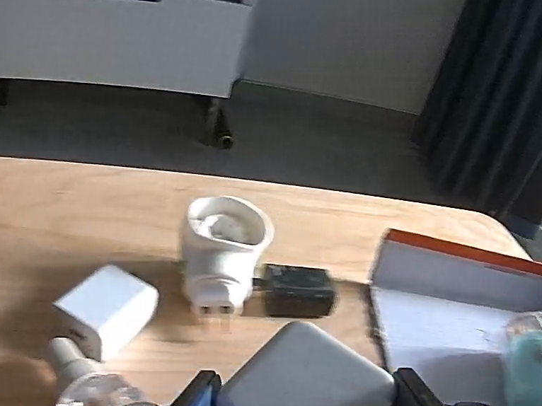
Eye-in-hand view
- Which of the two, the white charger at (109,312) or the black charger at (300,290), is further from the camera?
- the black charger
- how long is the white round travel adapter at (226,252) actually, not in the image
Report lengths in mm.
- 75 mm
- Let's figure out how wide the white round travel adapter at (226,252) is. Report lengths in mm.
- 51 mm
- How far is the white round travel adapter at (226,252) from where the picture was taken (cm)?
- 31.3 cm
